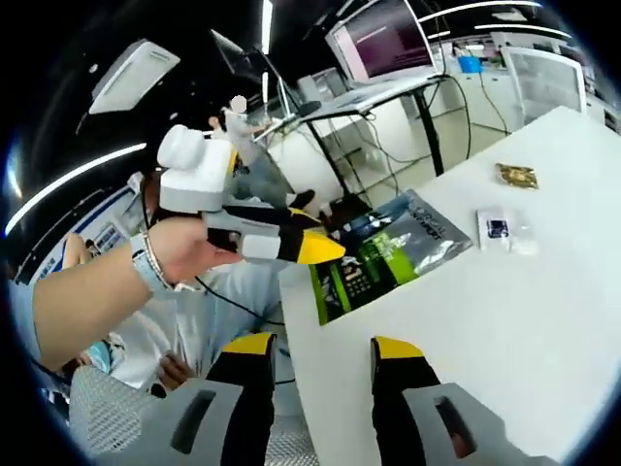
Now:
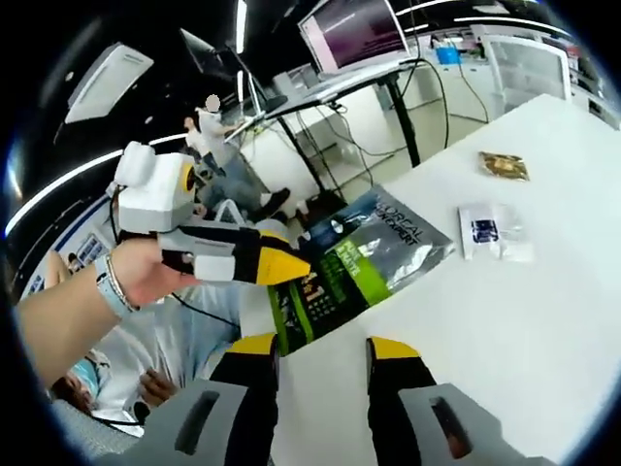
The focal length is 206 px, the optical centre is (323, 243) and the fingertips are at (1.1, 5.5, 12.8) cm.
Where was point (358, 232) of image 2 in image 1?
[392, 227]
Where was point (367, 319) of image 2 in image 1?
[397, 296]
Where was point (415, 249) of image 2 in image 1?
[439, 243]
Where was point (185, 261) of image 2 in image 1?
[231, 240]
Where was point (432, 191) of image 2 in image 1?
[455, 197]
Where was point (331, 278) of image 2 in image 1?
[368, 262]
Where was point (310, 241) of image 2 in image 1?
[350, 232]
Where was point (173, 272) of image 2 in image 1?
[215, 250]
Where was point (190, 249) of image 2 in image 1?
[237, 229]
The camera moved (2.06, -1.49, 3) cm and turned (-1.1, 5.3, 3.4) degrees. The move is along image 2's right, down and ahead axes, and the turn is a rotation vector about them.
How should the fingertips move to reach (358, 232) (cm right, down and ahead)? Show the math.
Same point in image 1: (392, 227)
Lens distortion: too large to triangulate
Depth ≈ 19.1 cm
Right of the camera = (x − centre x) × depth ÷ focal length = (358 − 323) × 19.1 ÷ 206 = 3.2 cm
Down from the camera = (y − centre y) × depth ÷ focal length = (232 − 243) × 19.1 ÷ 206 = -1.0 cm
From the fingertips = (right, down, depth) − fingertips = (3.2, -1.0, 19.1) − (1.1, 5.5, 12.8) = (2.1, -6.5, 6.3) cm
Between the fingers? no
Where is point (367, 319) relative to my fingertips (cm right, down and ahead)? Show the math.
Same point in image 1: (397, 296)
Lens distortion: small
With the camera's turn undone = (397, 296) rotated by (1.1, -5.3, -3.4) degrees = (379, 287)
Disparity in y = 287 − 319 = -32 px
Pixels from centre = 287 − 243 = 44 px
Depth = (focal length × move down − pixels from centre × move ahead) ÷ disparity = (206 × (-1.49) − 44 × 3) ÷ (-32) = (-306.94 − 132) ÷ (-32) = -438.94 ÷ (-32) = 13.7 cm
Right of the camera ≈ 3.1 cm
Down from the camera ≈ 5.4 cm
From the fingertips = (right, down, depth) − fingertips = (3.1, 5.4, 13.7) − (1.1, 5.5, 12.8) = (2.0, -0.1, 0.9) cm
Between the fingers? maybe
